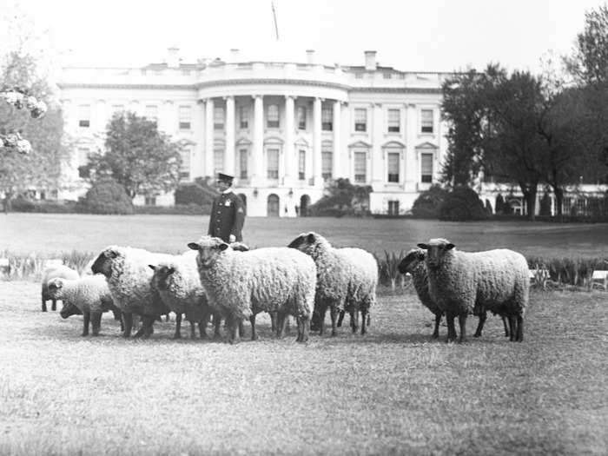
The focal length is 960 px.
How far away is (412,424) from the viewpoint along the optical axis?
7.84 meters

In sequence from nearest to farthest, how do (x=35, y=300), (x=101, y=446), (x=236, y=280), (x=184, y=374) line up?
(x=101, y=446)
(x=184, y=374)
(x=236, y=280)
(x=35, y=300)

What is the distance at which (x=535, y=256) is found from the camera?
22562 millimetres

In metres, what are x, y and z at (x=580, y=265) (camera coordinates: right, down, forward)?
(6.09, 0.82, 21.19)

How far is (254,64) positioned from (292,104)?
42.9 feet

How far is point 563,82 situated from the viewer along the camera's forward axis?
1035 inches

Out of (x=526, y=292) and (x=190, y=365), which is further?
(x=526, y=292)

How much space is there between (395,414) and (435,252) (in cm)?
507

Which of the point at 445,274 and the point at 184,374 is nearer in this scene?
the point at 184,374

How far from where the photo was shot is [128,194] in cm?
4128

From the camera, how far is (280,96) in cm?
6247

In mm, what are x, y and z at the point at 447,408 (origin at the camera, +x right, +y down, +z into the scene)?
(1262, 1586, 8453)

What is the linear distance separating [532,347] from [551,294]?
766 cm

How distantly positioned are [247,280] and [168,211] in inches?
965

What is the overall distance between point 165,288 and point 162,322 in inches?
116

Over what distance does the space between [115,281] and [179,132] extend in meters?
47.3

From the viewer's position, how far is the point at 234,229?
50.2ft

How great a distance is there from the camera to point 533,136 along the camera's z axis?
3011 centimetres

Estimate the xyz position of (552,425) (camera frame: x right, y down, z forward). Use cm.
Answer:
(201, 159, 777)

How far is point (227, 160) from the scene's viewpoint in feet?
194

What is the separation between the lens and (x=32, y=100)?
1515cm

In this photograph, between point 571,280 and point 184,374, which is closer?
point 184,374

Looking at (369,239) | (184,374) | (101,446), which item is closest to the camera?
(101,446)
